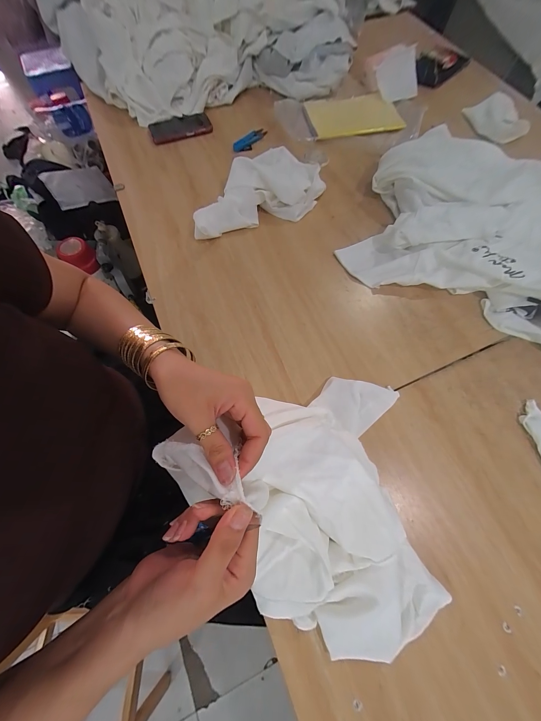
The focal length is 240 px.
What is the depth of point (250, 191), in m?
0.506
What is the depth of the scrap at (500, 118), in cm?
63.8
